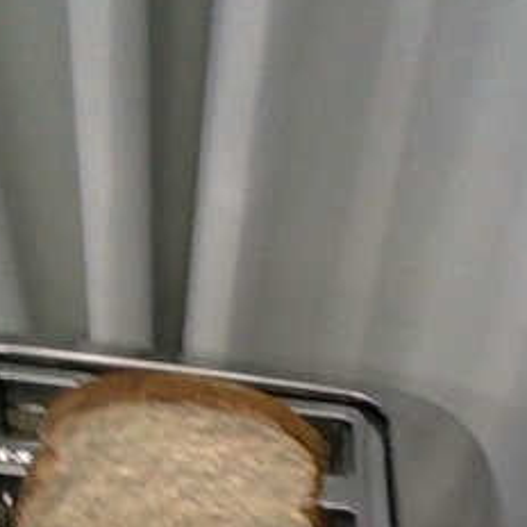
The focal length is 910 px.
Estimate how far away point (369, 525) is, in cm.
31.1
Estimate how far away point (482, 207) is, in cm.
43.0
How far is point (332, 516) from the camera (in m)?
0.316
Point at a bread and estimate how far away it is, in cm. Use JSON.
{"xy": [164, 473], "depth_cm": 29.2}
